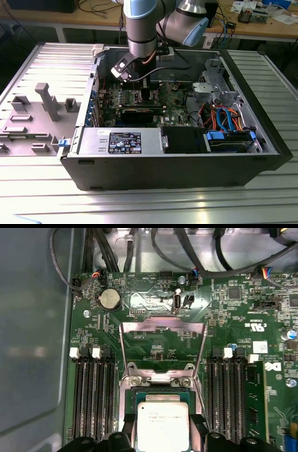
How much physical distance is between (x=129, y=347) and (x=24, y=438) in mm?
105

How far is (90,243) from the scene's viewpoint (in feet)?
0.684

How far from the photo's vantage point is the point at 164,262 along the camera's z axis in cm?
20.2

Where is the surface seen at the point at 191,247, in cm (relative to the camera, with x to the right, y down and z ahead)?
(3.3, -7.3, 14.1)

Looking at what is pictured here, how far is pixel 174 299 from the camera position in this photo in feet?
0.564

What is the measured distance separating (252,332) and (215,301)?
0.153 ft

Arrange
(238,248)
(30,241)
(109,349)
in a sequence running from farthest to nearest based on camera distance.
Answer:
(238,248) > (109,349) > (30,241)

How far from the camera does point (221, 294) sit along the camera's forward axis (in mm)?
182

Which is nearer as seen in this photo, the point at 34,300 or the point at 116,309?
the point at 34,300

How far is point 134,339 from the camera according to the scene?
18.0cm

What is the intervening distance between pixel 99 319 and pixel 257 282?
16.2 centimetres

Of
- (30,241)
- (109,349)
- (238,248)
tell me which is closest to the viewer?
(30,241)

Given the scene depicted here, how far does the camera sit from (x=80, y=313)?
0.609 ft

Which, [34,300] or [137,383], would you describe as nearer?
[34,300]

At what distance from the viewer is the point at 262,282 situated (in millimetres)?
182

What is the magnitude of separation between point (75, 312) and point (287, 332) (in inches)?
8.00

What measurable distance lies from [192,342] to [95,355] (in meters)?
0.092

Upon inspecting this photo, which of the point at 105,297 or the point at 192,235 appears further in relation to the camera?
the point at 192,235

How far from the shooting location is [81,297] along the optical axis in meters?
0.188

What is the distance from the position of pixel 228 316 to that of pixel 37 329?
16.7 centimetres

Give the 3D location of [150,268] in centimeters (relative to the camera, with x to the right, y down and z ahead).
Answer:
(0.1, -8.2, 20.2)

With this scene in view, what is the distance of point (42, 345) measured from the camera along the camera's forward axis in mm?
144

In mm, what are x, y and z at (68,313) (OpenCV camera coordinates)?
(-80, -28, 183)
